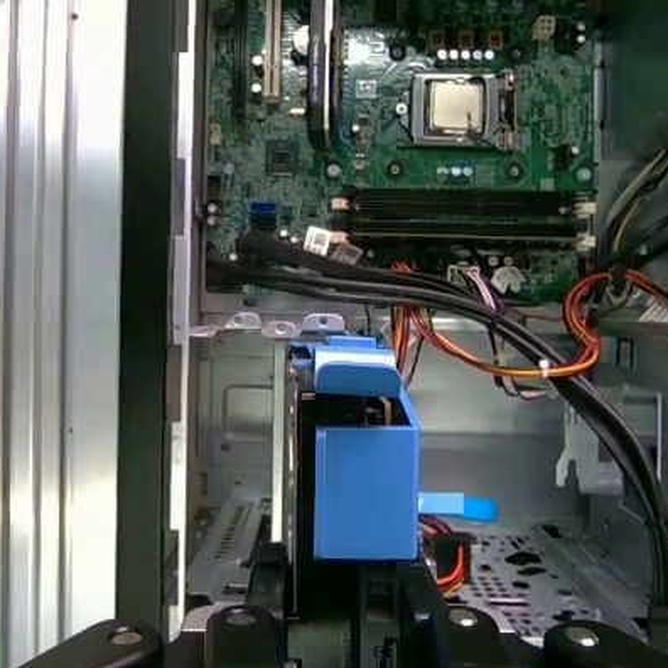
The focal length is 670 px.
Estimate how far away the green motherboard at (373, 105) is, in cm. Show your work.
True span ≈ 24.2 cm
Edge pixels: (209, 94), (593, 120)
Span in pixels = √((593 - 209)² + (120 - 94)²) = 385 px
Depth = focal length · true span / span in pixels = 670 · 24.2 / 385 = 42.1 cm
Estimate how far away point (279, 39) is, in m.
0.41
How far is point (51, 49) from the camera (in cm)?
44.8
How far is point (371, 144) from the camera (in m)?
0.42
